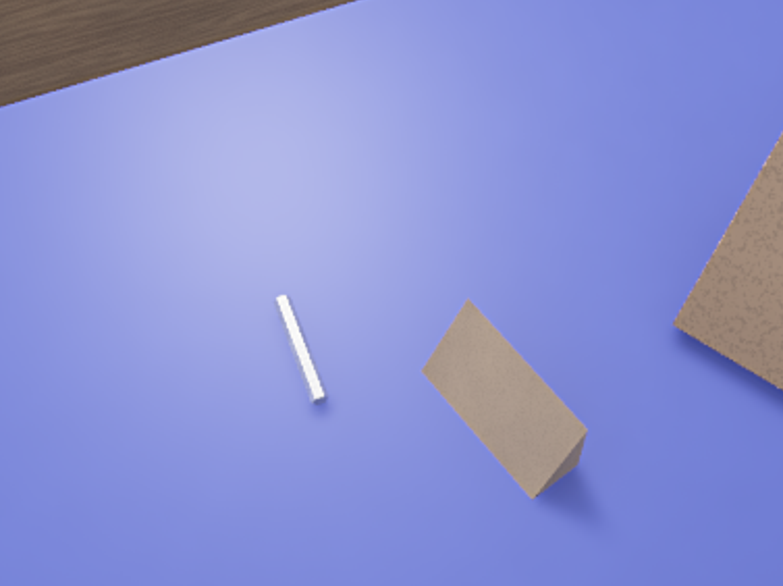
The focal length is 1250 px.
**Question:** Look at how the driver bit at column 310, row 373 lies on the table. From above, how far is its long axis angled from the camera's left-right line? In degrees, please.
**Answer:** 70°

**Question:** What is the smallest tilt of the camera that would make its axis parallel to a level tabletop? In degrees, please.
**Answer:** 61°

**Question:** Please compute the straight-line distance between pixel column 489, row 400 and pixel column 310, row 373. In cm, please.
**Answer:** 9.0 centimeters

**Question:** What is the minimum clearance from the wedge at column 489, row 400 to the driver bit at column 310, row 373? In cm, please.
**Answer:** 4.8 centimeters

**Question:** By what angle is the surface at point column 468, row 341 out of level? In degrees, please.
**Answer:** 56°

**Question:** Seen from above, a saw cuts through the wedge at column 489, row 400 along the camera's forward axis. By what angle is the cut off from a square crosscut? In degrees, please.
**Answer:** 53°

